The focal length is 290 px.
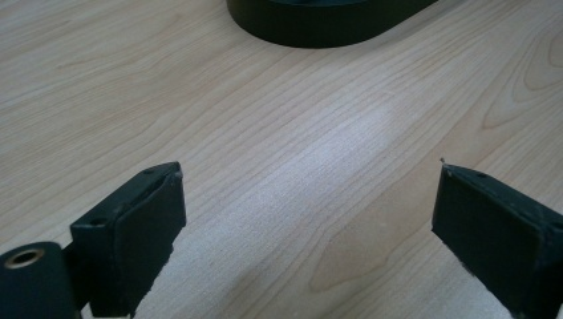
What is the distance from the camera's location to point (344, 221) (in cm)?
13.4

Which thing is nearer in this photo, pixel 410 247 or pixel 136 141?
pixel 410 247

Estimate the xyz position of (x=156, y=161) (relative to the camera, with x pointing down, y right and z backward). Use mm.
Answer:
(1, -69, -158)

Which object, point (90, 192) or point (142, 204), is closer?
point (142, 204)

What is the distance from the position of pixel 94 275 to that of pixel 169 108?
134mm

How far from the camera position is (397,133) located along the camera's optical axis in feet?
0.523

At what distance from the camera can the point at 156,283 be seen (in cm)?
12.3

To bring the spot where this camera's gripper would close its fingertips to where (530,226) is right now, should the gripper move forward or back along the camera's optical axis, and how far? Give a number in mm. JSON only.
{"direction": "back", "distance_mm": 52}

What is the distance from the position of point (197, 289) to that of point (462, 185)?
0.107m

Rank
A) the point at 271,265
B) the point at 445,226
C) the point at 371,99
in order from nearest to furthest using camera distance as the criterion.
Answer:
the point at 445,226, the point at 271,265, the point at 371,99

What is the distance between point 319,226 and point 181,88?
0.413ft

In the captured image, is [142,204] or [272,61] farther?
[272,61]

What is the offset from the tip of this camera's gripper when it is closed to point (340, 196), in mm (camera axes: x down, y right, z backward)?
(10, 19, -28)

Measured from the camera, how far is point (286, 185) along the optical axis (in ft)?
0.478

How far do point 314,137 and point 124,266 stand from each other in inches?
4.57

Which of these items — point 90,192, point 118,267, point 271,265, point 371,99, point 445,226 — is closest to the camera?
point 118,267

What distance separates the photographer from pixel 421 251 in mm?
125

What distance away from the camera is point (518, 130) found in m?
0.155

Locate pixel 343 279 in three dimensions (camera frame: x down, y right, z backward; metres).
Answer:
(0.050, 0.026, -0.120)

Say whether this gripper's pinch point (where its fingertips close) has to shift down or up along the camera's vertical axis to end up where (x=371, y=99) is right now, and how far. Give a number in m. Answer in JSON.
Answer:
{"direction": "up", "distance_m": 0.044}

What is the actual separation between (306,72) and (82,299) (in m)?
0.166

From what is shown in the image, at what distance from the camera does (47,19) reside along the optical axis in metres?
0.243

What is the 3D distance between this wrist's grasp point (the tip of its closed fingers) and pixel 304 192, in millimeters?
31

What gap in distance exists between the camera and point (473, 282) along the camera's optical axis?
0.383ft

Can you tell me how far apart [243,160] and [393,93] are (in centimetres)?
9.9

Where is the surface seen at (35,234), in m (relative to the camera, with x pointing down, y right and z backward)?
(0.036, -0.120, -0.139)

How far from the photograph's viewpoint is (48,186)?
15.3 cm
